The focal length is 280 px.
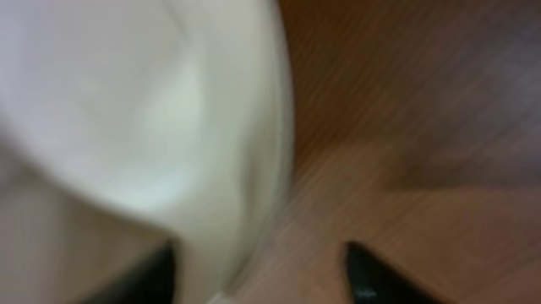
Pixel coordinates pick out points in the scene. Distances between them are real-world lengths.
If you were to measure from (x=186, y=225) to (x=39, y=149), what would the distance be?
3.46 inches

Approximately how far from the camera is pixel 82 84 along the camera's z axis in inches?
4.94

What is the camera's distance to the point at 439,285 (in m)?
0.123

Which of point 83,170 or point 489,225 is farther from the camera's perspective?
point 83,170

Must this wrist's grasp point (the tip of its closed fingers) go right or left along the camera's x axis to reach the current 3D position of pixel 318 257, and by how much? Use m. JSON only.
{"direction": "right", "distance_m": 0.025}

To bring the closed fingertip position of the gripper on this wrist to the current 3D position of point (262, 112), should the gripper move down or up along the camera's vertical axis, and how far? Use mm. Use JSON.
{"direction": "up", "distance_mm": 50}

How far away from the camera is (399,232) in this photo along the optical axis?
0.119 m

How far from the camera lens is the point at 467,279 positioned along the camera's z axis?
120 mm

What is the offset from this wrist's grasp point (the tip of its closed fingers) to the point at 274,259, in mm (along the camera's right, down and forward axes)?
(3, 21, 45)

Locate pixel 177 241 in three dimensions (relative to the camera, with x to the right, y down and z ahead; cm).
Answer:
(-4.7, 4.7, 14.1)

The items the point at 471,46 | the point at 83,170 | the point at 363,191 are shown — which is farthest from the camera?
the point at 83,170

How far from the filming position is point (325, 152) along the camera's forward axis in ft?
0.376

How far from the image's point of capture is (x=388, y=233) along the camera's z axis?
12.0cm

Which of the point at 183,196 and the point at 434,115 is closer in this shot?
the point at 434,115

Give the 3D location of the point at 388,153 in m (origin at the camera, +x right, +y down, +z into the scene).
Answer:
(0.048, 0.001, 0.109)

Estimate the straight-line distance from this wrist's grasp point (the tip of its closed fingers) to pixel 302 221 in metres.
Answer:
0.037

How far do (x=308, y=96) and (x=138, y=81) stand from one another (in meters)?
0.074

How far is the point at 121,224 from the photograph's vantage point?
147 mm

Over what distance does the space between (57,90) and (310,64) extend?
119 mm

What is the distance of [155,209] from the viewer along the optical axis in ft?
0.454

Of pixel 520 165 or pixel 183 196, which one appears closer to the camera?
pixel 520 165

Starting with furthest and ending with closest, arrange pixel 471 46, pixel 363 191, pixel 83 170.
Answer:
pixel 83 170 → pixel 363 191 → pixel 471 46

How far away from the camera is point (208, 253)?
0.461ft

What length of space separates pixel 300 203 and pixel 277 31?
0.240ft

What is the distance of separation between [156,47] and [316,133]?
7.5cm

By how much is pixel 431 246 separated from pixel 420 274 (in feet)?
0.052

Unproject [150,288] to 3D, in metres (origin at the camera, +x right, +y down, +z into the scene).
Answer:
(-0.029, 0.034, 0.066)
